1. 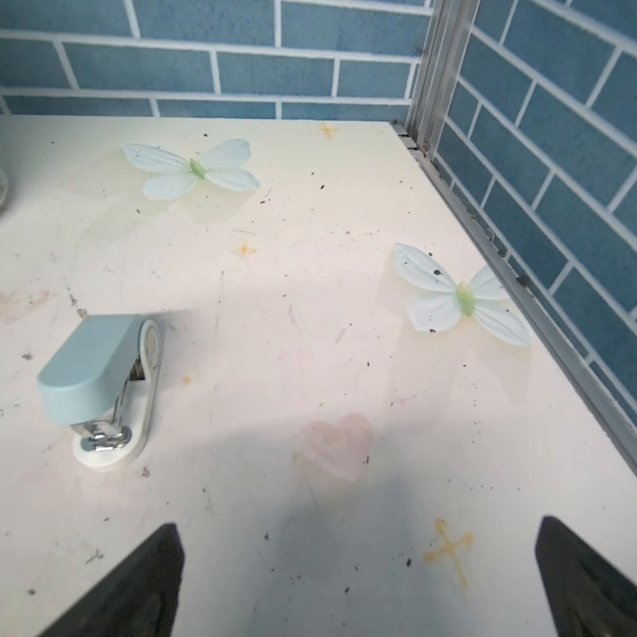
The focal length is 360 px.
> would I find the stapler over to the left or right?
Left
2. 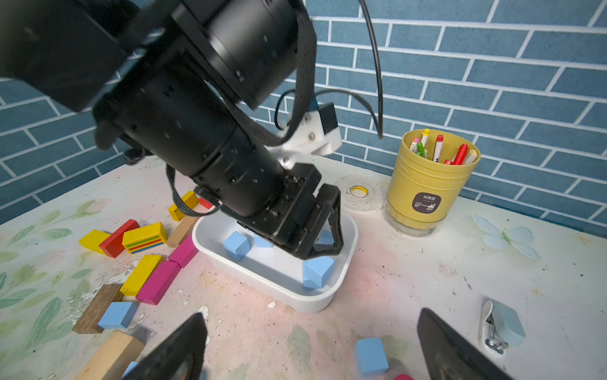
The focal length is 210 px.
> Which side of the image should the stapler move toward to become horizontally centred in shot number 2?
Left
